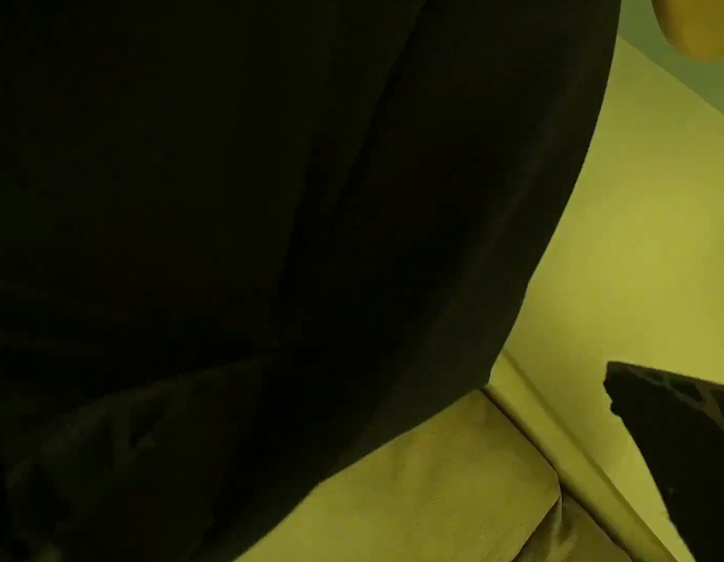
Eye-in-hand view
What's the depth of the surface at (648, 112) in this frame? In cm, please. Close to 100.1 cm.
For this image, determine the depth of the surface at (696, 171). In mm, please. It's roughly 927 mm from the lens.
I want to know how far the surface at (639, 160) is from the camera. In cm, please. 97.1 cm or so.
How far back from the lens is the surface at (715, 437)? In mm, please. It's about 73 mm away.
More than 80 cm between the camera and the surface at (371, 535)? No.
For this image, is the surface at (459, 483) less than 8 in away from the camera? No.
